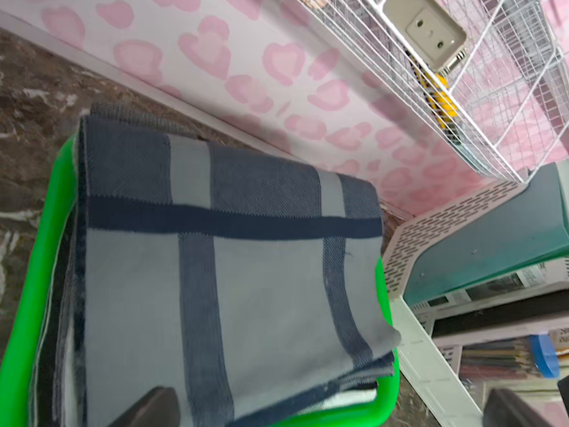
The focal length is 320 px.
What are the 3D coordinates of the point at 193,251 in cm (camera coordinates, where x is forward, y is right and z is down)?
(26.6, -6.8, 2.8)

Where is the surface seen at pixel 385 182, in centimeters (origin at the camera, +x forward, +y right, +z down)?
(64.8, 21.0, -6.1)

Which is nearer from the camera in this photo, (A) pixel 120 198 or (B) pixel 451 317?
(A) pixel 120 198

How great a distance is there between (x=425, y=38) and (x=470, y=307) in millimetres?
372

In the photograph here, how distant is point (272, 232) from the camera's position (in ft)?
1.007

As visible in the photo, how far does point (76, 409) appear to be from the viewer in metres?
0.200

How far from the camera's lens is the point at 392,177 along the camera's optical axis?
2.088 feet

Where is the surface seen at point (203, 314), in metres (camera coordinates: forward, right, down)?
(0.260, -0.060, 0.073)

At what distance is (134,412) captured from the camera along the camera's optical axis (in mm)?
86

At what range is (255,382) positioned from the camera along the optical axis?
26.8cm

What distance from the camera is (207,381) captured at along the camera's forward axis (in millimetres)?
243

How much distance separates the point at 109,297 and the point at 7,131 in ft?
0.764

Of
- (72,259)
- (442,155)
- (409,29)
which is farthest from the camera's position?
(442,155)

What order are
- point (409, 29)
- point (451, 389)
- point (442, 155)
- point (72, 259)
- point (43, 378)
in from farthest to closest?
point (442, 155) > point (451, 389) > point (409, 29) > point (72, 259) > point (43, 378)

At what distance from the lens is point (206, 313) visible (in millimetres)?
263

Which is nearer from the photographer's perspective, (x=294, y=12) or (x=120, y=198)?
(x=120, y=198)

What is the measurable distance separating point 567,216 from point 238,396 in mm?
412

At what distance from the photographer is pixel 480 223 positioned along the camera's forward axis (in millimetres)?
473

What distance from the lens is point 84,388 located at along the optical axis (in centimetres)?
20.1

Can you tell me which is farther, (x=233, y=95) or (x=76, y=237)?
(x=233, y=95)

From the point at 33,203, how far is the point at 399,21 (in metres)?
0.362

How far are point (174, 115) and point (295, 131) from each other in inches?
6.88

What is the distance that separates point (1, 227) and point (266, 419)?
0.273 meters
